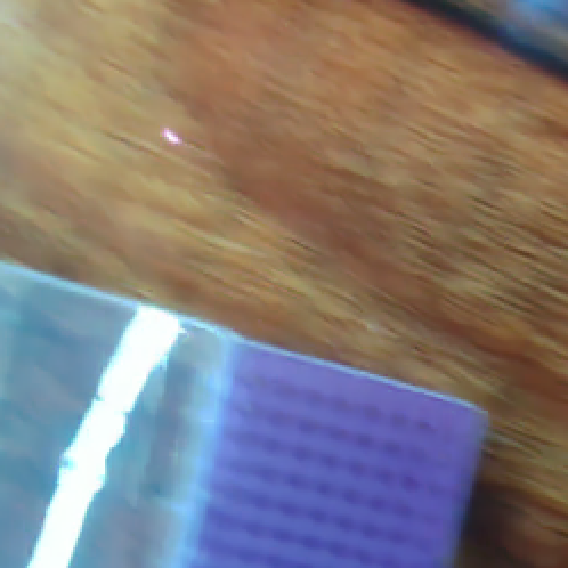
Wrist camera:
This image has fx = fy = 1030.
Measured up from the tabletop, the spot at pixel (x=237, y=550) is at five centimetres.
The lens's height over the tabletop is thirty-seven centimetres.
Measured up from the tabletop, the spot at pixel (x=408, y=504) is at four centimetres.
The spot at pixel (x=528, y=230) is zero centimetres above the tabletop.
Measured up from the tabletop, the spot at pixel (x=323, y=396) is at five centimetres.
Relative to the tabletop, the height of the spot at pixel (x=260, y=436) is five centimetres.
